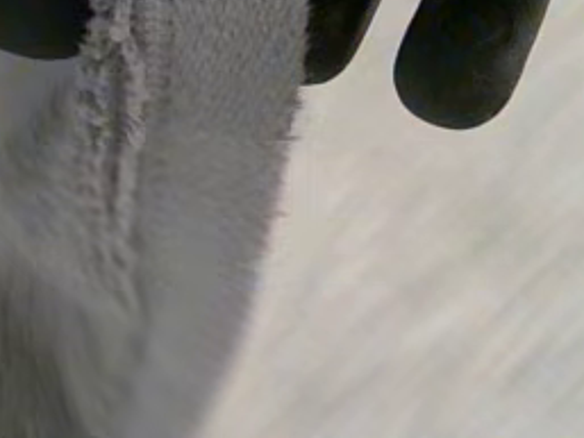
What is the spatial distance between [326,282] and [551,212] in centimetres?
14.4

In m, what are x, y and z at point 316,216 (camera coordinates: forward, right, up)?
(0.568, 0.014, 0.002)

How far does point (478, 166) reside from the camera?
0.575 metres

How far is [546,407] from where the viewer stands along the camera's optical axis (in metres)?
0.580

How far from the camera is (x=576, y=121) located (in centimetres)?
57.2

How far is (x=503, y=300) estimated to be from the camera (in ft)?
1.894

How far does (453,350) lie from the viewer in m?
0.576

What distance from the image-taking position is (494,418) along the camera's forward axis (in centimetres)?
58.0

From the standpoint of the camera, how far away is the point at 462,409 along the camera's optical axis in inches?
22.77

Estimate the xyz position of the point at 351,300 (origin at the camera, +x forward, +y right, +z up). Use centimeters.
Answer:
(57.0, 3.4, -4.9)

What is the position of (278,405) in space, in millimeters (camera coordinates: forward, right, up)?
(568, -10, -112)

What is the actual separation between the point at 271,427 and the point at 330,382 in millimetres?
45

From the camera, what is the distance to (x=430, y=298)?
574mm

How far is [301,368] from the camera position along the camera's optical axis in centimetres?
56.8
